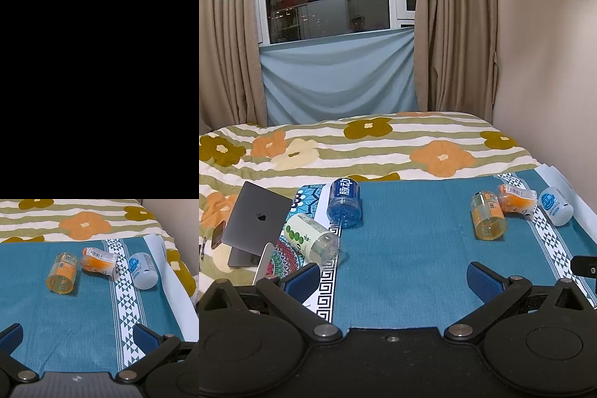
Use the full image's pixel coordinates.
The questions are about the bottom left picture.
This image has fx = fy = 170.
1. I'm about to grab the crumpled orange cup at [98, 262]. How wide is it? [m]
0.054 meters
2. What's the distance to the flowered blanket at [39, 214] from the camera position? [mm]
1006 millimeters
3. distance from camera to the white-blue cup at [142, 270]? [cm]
36.0 centimeters
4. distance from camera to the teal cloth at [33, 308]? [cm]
36.8 centimeters
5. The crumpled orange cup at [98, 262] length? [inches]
3.2 inches
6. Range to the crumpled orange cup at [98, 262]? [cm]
39.2 centimeters
